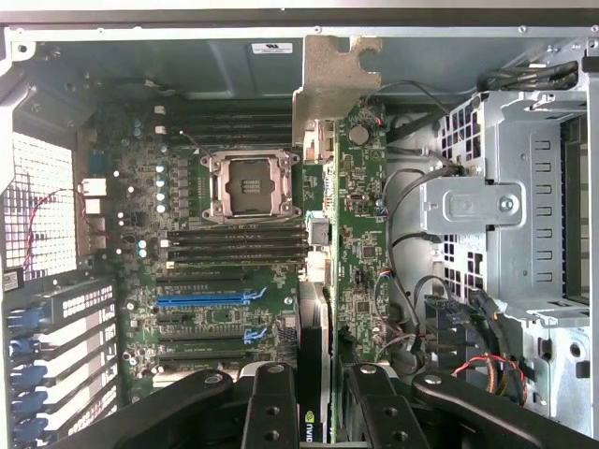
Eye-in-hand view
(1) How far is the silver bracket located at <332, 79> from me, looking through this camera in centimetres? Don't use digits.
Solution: eleven centimetres
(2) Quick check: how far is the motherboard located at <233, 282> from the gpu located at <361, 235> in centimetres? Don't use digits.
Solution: fourteen centimetres
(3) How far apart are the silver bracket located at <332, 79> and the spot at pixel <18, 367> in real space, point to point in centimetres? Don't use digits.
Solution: thirty centimetres
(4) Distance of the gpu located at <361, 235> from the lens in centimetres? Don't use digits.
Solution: thirty-nine centimetres
